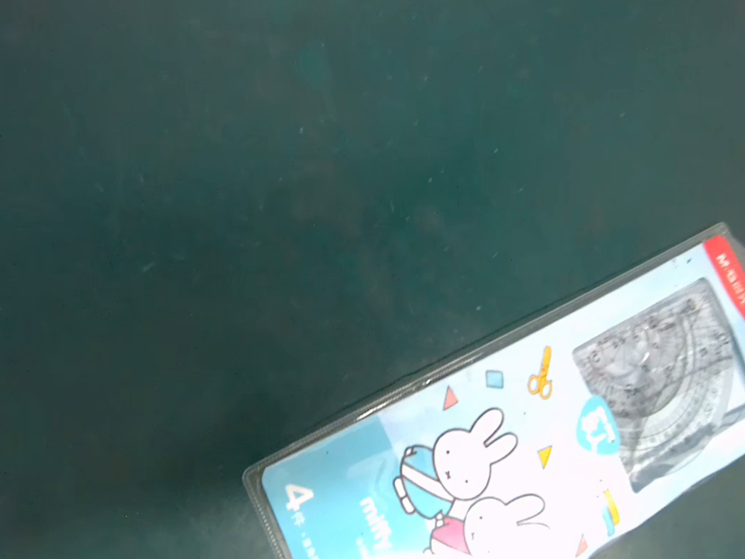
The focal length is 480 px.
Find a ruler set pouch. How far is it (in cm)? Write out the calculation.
Location: (460, 491)
Opposite edges: (479, 346), (595, 551)
Apparent span = sqrt((595 - 479)^2 + (551 - 346)^2) = 236 px
Actual span: about 8.8 cm
Distance = focal length * actual span / apparent span = 480 * 8.8 / 236 = 17.9 cm
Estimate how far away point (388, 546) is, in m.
0.17
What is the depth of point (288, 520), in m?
0.16
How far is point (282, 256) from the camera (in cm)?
16.4
